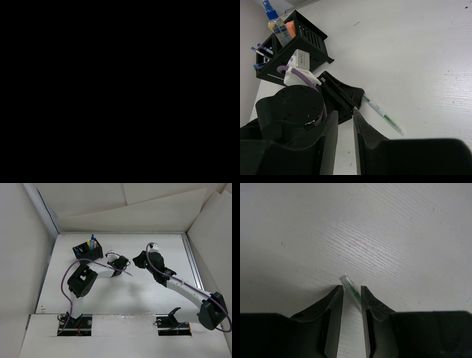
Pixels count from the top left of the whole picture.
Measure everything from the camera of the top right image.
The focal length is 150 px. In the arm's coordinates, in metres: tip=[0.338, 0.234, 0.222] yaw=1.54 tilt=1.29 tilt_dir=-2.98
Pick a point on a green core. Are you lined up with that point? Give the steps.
Green core: at (382, 114)
Going straight down, the gripper lands at: (401, 131)
Error right in the picture ≈ -0.037 m
Error up in the picture ≈ 0.038 m
Picture right, in the arm's axes = (cos(yaw), sin(yaw)) = (cos(1.54), sin(1.54)) = (0.031, 1.000)
Picture up, in the arm's axes = (-sin(yaw), cos(yaw)) = (-1.000, 0.031)
Move = error right × picture right + error up × picture up = -0.037 × (0.031, 1.000) + 0.038 × (-1.000, 0.031) = (-0.039, -0.036) m
New position = tip + move = (0.338, 0.234) + (-0.039, -0.036) = (0.299, 0.198) m
Length of the move = √((-0.039)² + (-0.036)²) = 0.053 m
Lined up (within 0.02 m)? 0.053 ≥ 0.02, so no
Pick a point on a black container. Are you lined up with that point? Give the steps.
Black container: at (304, 36)
Going straight down, the gripper lands at: (401, 131)
Error right in the picture ≈ -0.184 m
Error up in the picture ≈ 0.235 m
Picture right, in the arm's axes = (cos(yaw), sin(yaw)) = (cos(1.54), sin(1.54)) = (0.031, 1.000)
Picture up, in the arm's axes = (-sin(yaw), cos(yaw)) = (-1.000, 0.031)
Move = error right × picture right + error up × picture up = -0.184 × (0.031, 1.000) + 0.235 × (-1.000, 0.031) = (-0.241, -0.177) m
New position = tip + move = (0.338, 0.234) + (-0.241, -0.177) = (0.097, 0.057) m
Length of the move = √((-0.241)² + (-0.177)²) = 0.299 m
Lined up (within 0.02 m)? 0.299 ≥ 0.02, so no
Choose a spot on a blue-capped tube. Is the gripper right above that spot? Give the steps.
Blue-capped tube: at (275, 21)
Going straight down, the gripper lands at: (401, 131)
Error right in the picture ≈ -0.216 m
Error up in the picture ≈ 0.251 m
Picture right, in the arm's axes = (cos(yaw), sin(yaw)) = (cos(1.54), sin(1.54)) = (0.031, 1.000)
Picture up, in the arm's axes = (-sin(yaw), cos(yaw)) = (-1.000, 0.031)
Move = error right × picture right + error up × picture up = -0.216 × (0.031, 1.000) + 0.251 × (-1.000, 0.031) = (-0.258, -0.208) m
New position = tip + move = (0.338, 0.234) + (-0.258, -0.208) = (0.080, 0.026) m
Length of the move = √((-0.258)² + (-0.208)²) = 0.331 m
Lined up (within 0.02 m)? 0.331 ≥ 0.02, so no
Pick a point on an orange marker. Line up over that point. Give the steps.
Orange marker: at (290, 29)
Going straight down, the gripper lands at: (401, 131)
Error right in the picture ≈ -0.204 m
Error up in the picture ≈ 0.248 m
Picture right, in the arm's axes = (cos(yaw), sin(yaw)) = (cos(1.54), sin(1.54)) = (0.031, 1.000)
Picture up, in the arm's axes = (-sin(yaw), cos(yaw)) = (-1.000, 0.031)
Move = error right × picture right + error up × picture up = -0.204 × (0.031, 1.000) + 0.248 × (-1.000, 0.031) = (-0.254, -0.196) m
New position = tip + move = (0.338, 0.234) + (-0.254, -0.196) = (0.084, 0.038) m
Length of the move = √((-0.254)² + (-0.196)²) = 0.321 m
Already lined up (within 0.02 m)? 0.321 ≥ 0.02, so no
